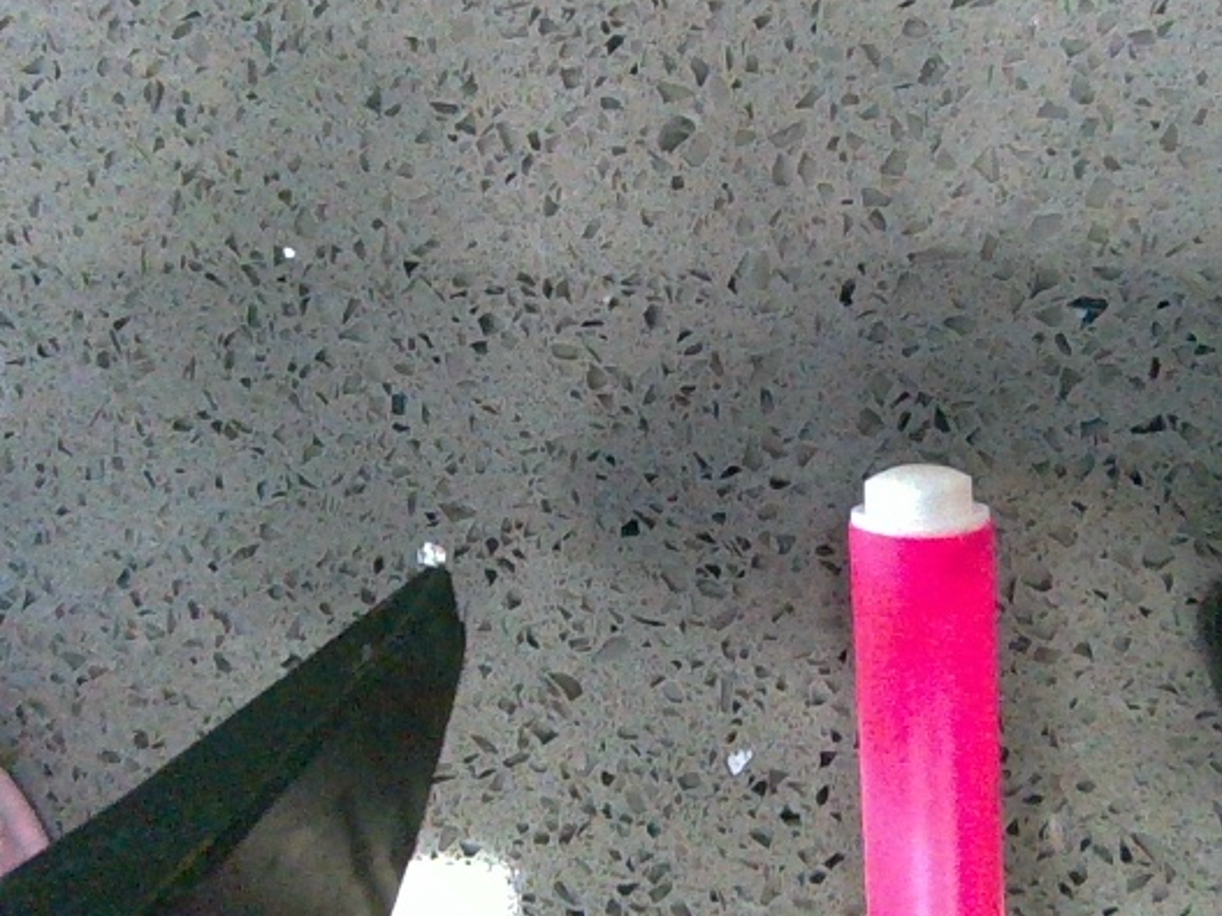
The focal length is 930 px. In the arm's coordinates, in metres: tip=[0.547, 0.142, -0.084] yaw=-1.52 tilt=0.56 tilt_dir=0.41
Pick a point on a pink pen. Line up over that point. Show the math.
Pink pen: at (919, 527)
Going straight down, the gripper lands at: (826, 582)
Error right in the picture ≈ 0.011 m
Error up in the picture ≈ 0.008 m
Picture right, in the arm's axes = (cos(yaw), sin(yaw)) = (cos(-1.52), sin(-1.52)) = (0.051, -0.999)
Picture up, in the arm's axes = (-sin(yaw), cos(yaw)) = (0.999, 0.051)
Move = error right × picture right + error up × picture up = 0.011 × (0.051, -0.999) + 0.008 × (0.999, 0.051) = (0.009, -0.011) m
New position = tip + move = (0.547, 0.142) + (0.009, -0.011) = (0.556, 0.131) m
Length of the move = √(0.009² + (-0.011)²) = 0.014 m
Lined up to begin with (within 0.02 m)? 0.014 < 0.02, so yes
